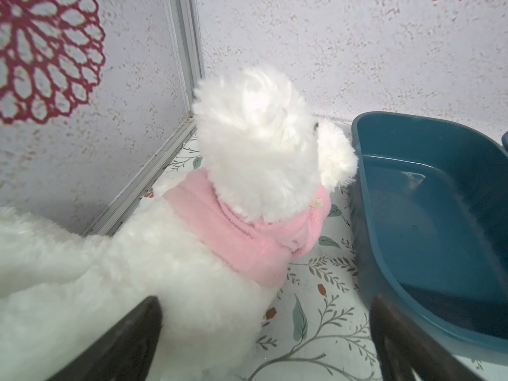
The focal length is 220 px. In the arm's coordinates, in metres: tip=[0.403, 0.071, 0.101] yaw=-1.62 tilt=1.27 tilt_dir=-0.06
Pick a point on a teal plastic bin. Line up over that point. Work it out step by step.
Teal plastic bin: at (472, 251)
Spot straight below the gripper: (266, 355)
Error right in the image ≈ 0.219 m
Error up in the image ≈ 0.085 m
Image right, in the arm's axes = (cos(yaw), sin(yaw)) = (cos(-1.62), sin(-1.62)) = (-0.049, -0.999)
Image up, in the arm's axes = (-sin(yaw), cos(yaw)) = (0.999, -0.049)
Move = error right · image right + error up · image up = 0.219 · (-0.049, -0.999) + 0.085 · (0.999, -0.049) = (0.074, -0.223) m
Target = tip + move = (0.403, 0.071) + (0.074, -0.223) = (0.477, -0.152) m
Length of the move = √(0.074² + (-0.223)²) = 0.235 m
Lined up before the move (within 0.02 m)? 0.235 ≥ 0.02, so no
